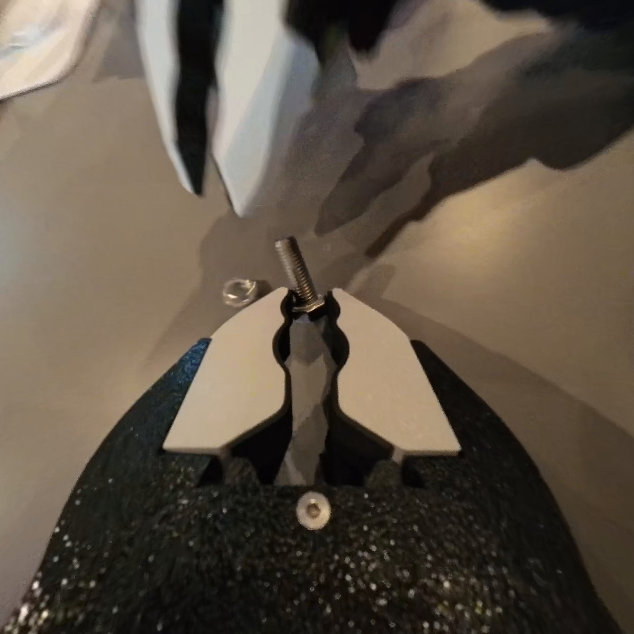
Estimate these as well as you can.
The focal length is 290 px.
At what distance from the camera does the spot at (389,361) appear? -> 0.088m
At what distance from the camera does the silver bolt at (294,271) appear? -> 0.120m
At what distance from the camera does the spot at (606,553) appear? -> 0.103m
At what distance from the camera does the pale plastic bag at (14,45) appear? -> 0.322m
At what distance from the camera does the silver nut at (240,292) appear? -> 0.167m
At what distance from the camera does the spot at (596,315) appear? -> 0.122m
